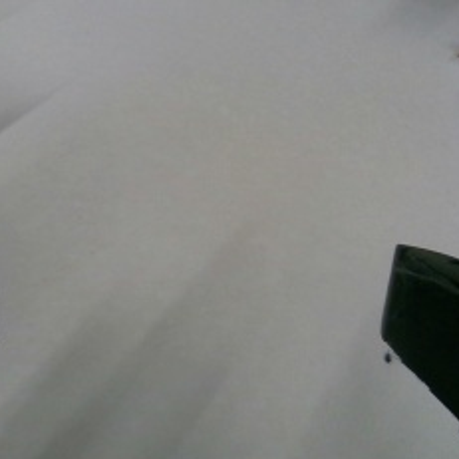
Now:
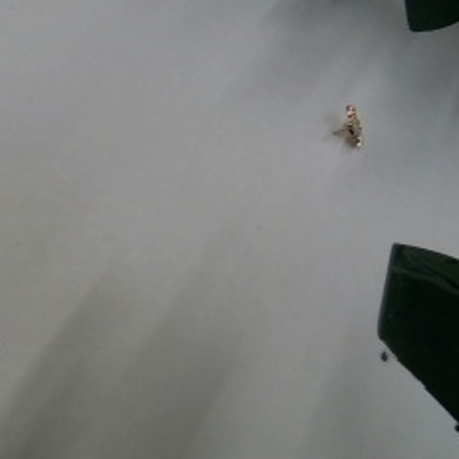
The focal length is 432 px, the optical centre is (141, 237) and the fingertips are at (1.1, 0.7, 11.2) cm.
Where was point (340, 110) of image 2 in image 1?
out of view
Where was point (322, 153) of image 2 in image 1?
[446, 74]
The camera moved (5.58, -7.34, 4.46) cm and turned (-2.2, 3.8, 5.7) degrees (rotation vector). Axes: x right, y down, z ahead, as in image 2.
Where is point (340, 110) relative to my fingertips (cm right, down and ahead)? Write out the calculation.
Same point in image 1: out of view, so can't triangulate
Depth: about 18.8 cm
Right of the camera = (x - centre x) * depth / focal length = (340 - 141) * 18.8 / 432 = 8.7 cm
Down from the camera = (y - centre y) * depth / focal length = (110 - 237) * 18.8 / 432 = -5.5 cm
Offset = (right, down, depth) - fingertips = (8.7, -5.5, 18.8) - (1.1, 0.7, 11.2) = (7.6, -6.2, 7.6) cm
Between the fingers? no
